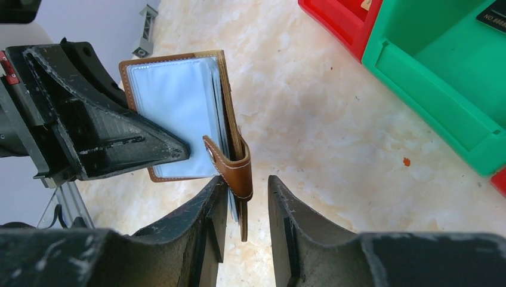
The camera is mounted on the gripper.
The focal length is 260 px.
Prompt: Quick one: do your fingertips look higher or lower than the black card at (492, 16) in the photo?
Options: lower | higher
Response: lower

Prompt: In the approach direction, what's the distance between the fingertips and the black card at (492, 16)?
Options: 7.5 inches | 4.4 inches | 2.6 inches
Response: 4.4 inches

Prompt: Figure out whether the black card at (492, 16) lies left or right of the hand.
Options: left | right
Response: right

